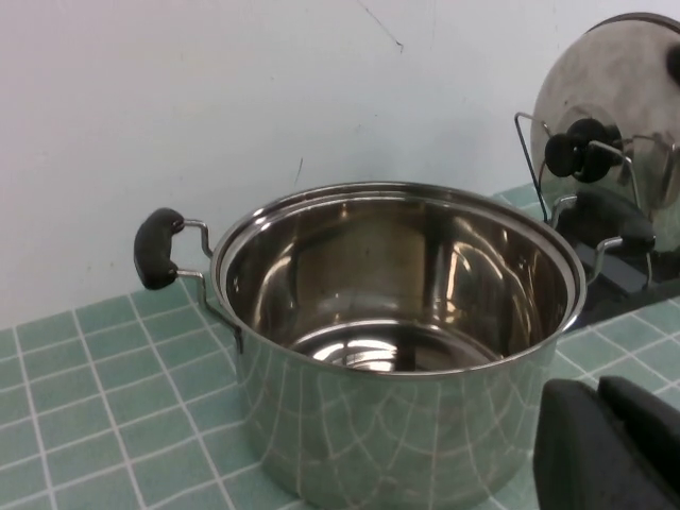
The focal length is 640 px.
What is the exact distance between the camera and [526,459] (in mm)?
404

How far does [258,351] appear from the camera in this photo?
358 millimetres

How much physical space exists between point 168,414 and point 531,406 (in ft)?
0.847

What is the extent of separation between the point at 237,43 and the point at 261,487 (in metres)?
0.360

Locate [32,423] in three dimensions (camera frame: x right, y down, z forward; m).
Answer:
(-0.219, 0.115, 0.466)

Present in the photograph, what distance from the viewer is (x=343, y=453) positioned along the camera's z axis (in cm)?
35.8

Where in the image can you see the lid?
(615,117)

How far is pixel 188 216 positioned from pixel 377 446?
1.101 feet

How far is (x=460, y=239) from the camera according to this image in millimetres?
499

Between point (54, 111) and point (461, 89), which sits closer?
point (54, 111)

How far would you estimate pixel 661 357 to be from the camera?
0.487m

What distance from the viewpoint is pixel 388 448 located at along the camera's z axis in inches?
13.79

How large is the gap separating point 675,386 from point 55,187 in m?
0.499

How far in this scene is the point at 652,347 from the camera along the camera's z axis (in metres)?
0.496

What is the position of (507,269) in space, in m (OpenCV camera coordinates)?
(0.125, 0.004, 0.471)

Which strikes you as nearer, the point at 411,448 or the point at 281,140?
the point at 411,448

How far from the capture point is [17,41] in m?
0.473

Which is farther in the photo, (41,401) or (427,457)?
(41,401)
